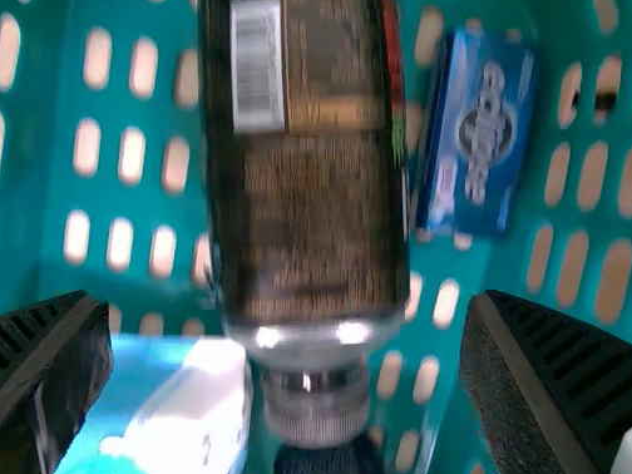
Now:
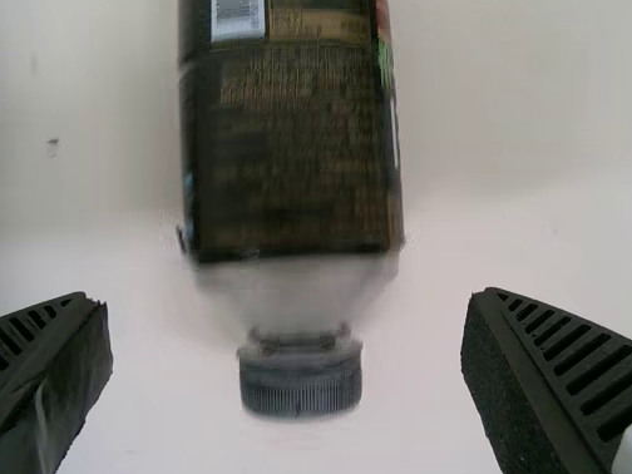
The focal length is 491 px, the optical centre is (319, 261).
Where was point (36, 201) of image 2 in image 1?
out of view
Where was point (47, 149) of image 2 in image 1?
out of view
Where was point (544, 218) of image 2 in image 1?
out of view
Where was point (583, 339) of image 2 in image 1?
on the gripper
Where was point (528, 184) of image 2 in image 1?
out of view
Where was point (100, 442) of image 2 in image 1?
out of view
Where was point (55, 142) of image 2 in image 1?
out of view
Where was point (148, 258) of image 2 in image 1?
out of view
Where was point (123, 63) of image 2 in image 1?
out of view
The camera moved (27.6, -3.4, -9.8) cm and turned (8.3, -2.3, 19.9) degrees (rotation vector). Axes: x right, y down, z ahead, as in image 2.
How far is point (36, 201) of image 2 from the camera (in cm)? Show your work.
Match in image 1: out of view, so can't triangulate
Estimated depth ≈ 18.5 cm
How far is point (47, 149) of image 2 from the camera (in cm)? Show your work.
Match in image 1: out of view, so can't triangulate
Estimated depth ≈ 18.5 cm
